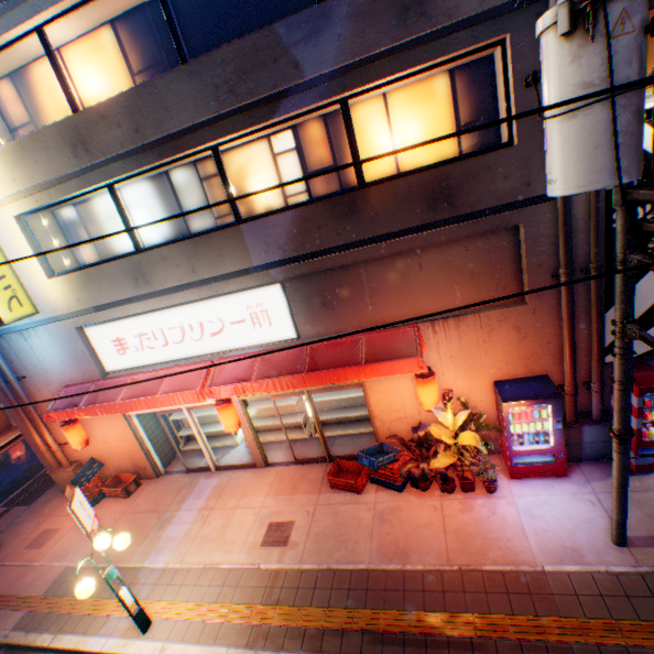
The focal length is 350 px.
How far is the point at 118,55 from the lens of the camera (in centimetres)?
795

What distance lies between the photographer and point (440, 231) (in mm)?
6988

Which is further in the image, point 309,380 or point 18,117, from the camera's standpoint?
point 18,117

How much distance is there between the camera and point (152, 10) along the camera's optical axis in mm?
7531

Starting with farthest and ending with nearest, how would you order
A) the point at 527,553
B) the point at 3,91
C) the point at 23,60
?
the point at 3,91 → the point at 23,60 → the point at 527,553

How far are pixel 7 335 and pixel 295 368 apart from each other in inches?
352

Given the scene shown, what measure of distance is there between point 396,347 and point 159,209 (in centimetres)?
690

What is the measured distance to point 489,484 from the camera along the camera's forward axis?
7509 millimetres

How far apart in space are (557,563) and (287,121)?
9.47 m

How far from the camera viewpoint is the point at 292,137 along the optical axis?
7.85 meters

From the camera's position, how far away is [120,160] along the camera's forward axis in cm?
775

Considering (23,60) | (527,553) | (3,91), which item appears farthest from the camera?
(3,91)

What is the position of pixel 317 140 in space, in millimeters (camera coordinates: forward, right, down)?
(7770, -195, -4054)

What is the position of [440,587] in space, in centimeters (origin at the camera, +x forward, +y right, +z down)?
(612, 203, 463)

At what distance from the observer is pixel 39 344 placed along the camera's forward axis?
1027cm

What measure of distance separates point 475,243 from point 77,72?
9.69 meters

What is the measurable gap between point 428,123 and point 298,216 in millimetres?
3229

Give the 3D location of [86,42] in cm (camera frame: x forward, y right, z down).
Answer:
(798, -529, -626)

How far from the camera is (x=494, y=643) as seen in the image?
5.20 meters

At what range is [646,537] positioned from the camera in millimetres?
5964

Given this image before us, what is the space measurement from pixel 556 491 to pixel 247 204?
9383 millimetres

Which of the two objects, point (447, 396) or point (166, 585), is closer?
point (447, 396)
